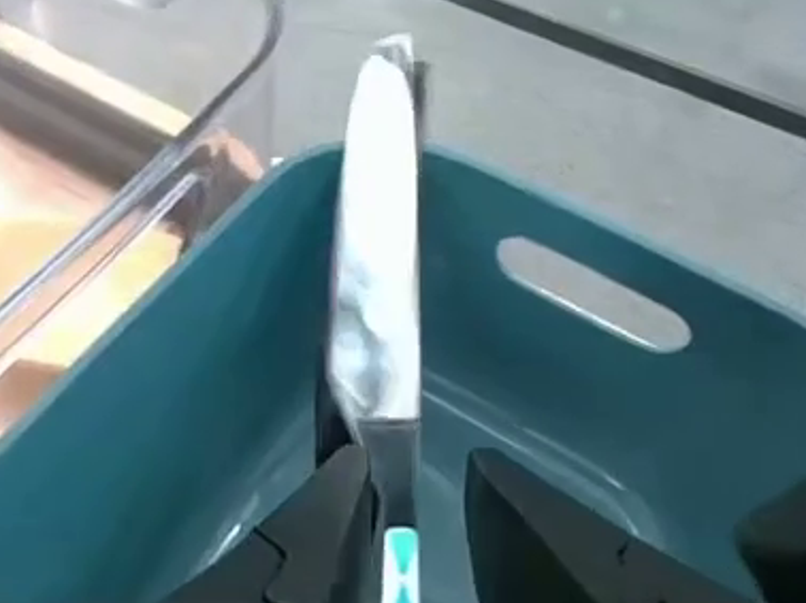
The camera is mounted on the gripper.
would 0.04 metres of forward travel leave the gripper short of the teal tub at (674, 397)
Yes
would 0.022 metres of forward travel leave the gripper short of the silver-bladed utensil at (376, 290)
Yes
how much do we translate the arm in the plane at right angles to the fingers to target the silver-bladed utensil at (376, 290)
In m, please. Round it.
Shift 0.01 metres to the left and 0.02 metres up.
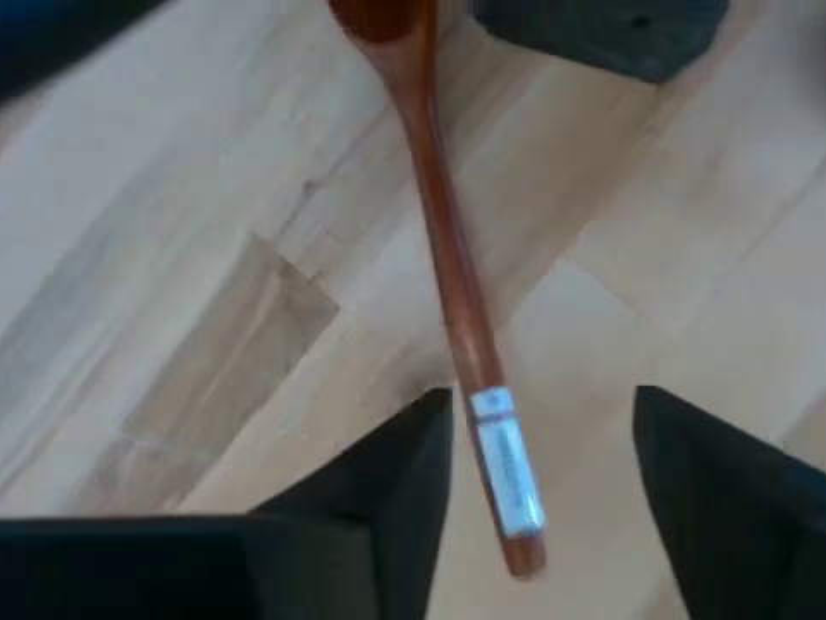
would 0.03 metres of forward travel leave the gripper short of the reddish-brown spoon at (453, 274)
Yes
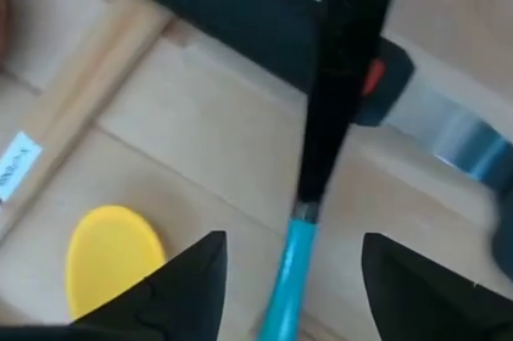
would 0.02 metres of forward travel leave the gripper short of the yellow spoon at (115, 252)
Yes
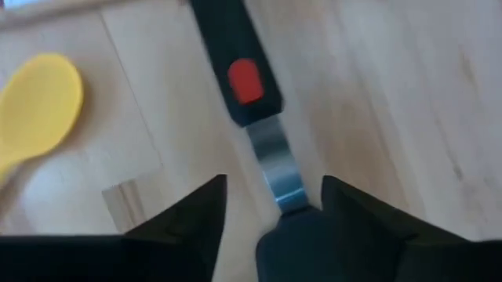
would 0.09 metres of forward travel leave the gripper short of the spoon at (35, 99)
No
